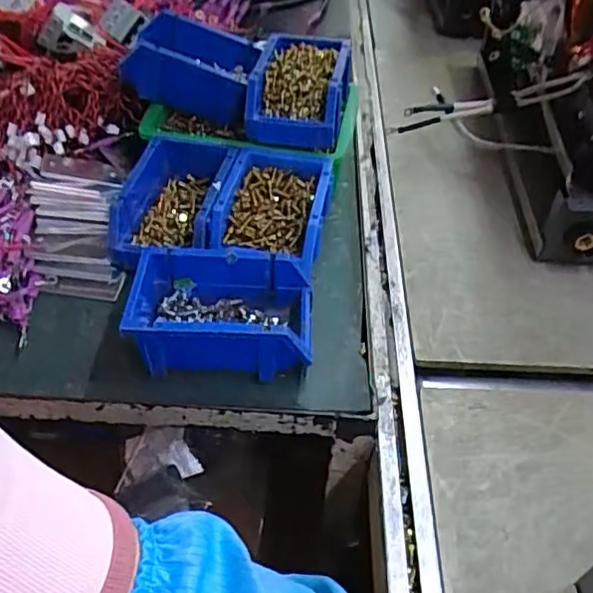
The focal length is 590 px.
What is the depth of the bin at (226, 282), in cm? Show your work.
Edge pixels: (120, 319), (312, 318)
Physical span ~ 17.8 cm
Apparent span = sqrt((312 - 120)**2 + (319 - 318)**2) = 192 px
Distance from the camera = focal length * physical span / apparent span = 590 * 17.8 / 192 = 54.7 cm
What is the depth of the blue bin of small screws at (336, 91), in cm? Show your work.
Edge pixels: (297, 36), (297, 148)
Physical span ~ 13.5 cm
Apparent span = 148 - 36 = 112 px
Distance from the camera = focal length * physical span / apparent span = 590 * 13.5 / 112 = 71.1 cm
